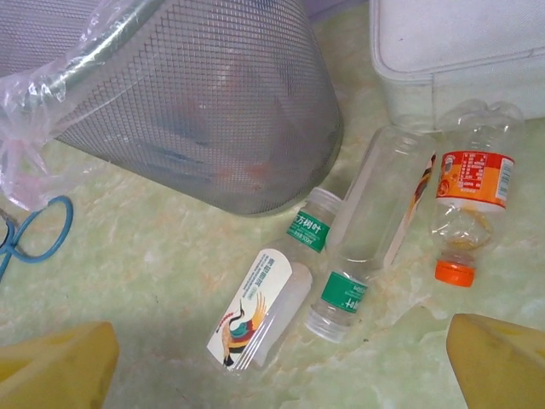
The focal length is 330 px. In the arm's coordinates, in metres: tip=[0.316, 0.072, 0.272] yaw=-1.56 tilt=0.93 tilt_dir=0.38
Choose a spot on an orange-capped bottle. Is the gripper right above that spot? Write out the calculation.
Orange-capped bottle: pixel (468, 204)
Spot straight below the gripper: (402, 343)
Offset right in the picture ≈ 0.075 m
Offset up in the picture ≈ 0.102 m
Picture right, in the arm's axes = (cos(yaw), sin(yaw)) = (cos(-1.56), sin(-1.56)) = (0.011, -1.000)
Picture up, in the arm's axes = (-sin(yaw), cos(yaw)) = (1.000, 0.011)
Move = offset right × picture right + offset up × picture up = 0.075 × (0.011, -1.000) + 0.102 × (1.000, 0.011) = (0.103, -0.074) m
New position = tip + move = (0.316, 0.072) + (0.103, -0.074) = (0.419, -0.002) m
Distance to move = √(0.103² + (-0.074)²) = 0.127 m
Lined up (within 0.02 m)? 0.127 ≥ 0.02, so no
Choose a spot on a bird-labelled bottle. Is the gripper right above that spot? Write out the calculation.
Bird-labelled bottle: pixel (255, 312)
Spot straight below the gripper: (402, 343)
Offset right in the picture ≈ -0.118 m
Offset up in the picture ≈ 0.030 m
Picture right, in the arm's axes = (cos(yaw), sin(yaw)) = (cos(-1.56), sin(-1.56)) = (0.011, -1.000)
Picture up, in the arm's axes = (-sin(yaw), cos(yaw)) = (1.000, 0.011)
Move = offset right × picture right + offset up × picture up = -0.118 × (0.011, -1.000) + 0.030 × (1.000, 0.011) = (0.029, 0.118) m
New position = tip + move = (0.316, 0.072) + (0.029, 0.118) = (0.345, 0.190) m
Distance to move = √(0.029² + 0.118²) = 0.122 m
Lined up (within 0.02 m)? 0.122 ≥ 0.02, so no
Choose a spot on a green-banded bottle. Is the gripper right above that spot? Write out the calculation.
Green-banded bottle: pixel (367, 231)
Spot straight below the gripper: (402, 343)
Offset right in the picture ≈ -0.009 m
Offset up in the picture ≈ 0.096 m
Picture right, in the arm's axes = (cos(yaw), sin(yaw)) = (cos(-1.56), sin(-1.56)) = (0.011, -1.000)
Picture up, in the arm's axes = (-sin(yaw), cos(yaw)) = (1.000, 0.011)
Move = offset right × picture right + offset up × picture up = -0.009 × (0.011, -1.000) + 0.096 × (1.000, 0.011) = (0.096, 0.010) m
New position = tip + move = (0.316, 0.072) + (0.096, 0.010) = (0.412, 0.082) m
Distance to move = √(0.096² + 0.010²) = 0.097 m
Lined up (within 0.02 m)? 0.097 ≥ 0.02, so no
